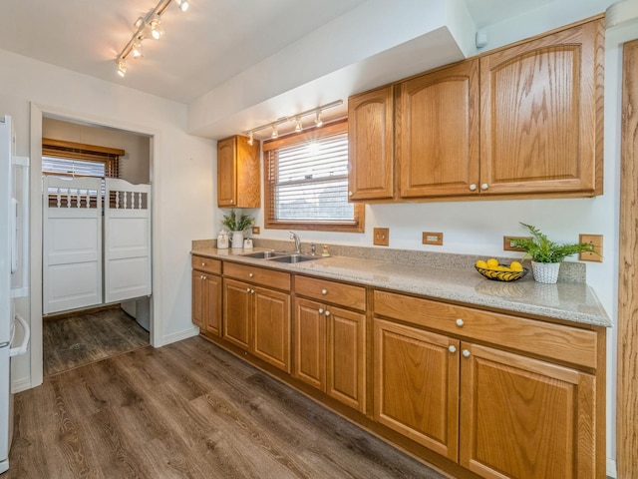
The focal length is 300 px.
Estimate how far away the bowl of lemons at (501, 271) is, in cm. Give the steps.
Edge pixels: (474, 266), (527, 272)
Real span ≈ 28.9 cm
Span in the image = √((527 − 474)² + (272 − 266)²) = 53 px
Depth = focal length × real span / span in the image = 300 × 28.9 / 53 = 163.6 cm
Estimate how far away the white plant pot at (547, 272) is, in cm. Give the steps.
Edge pixels: (532, 271), (559, 271)
Real span ≈ 14.1 cm
Span in the image = 559 − 532 = 27 px
Depth = focal length × real span / span in the image = 300 × 14.1 / 27 = 156.7 cm
